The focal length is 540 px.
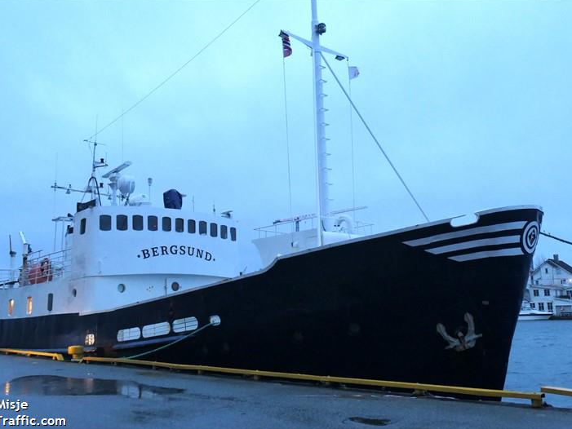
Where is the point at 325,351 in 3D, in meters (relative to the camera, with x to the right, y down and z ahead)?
(0.73, 2.54, 10.06)

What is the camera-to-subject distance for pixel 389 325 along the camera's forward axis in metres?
9.37

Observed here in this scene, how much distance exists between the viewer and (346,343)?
9.80 meters

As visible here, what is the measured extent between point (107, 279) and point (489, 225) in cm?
1090

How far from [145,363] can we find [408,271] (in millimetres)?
7488

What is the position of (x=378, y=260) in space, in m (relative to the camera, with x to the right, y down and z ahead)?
(1.58, 0.79, 9.34)

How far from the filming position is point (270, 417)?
7175mm

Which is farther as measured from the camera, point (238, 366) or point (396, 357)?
point (238, 366)

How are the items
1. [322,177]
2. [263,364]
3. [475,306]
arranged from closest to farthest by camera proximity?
[475,306] < [263,364] < [322,177]

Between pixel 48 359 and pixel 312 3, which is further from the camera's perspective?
pixel 48 359

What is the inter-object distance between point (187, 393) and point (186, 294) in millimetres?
3330

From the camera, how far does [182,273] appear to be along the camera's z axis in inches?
640

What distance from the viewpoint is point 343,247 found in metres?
9.61

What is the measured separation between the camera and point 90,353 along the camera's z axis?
1507 cm

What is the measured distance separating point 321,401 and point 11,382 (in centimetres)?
677

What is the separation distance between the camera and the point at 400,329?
367 inches

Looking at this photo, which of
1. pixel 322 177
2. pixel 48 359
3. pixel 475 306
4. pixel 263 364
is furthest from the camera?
pixel 48 359

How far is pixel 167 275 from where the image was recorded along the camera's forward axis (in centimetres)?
1620

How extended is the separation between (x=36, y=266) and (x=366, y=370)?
15562 mm

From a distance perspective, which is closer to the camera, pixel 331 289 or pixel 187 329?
pixel 331 289

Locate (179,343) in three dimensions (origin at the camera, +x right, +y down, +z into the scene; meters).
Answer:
(-2.49, 3.04, 12.65)

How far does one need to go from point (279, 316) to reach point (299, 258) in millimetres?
1239

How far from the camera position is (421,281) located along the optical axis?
29.8 ft
